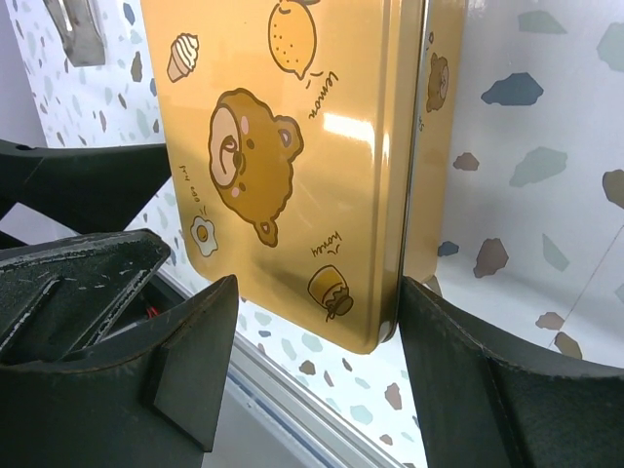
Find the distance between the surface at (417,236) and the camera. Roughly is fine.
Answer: 15 centimeters
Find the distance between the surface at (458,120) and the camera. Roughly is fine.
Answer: 15 centimeters
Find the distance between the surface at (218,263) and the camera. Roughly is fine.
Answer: 18 centimeters
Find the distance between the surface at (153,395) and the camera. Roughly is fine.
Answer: 7 centimeters
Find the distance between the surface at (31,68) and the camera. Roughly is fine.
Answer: 44 centimeters
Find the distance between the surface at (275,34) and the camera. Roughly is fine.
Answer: 12 centimeters
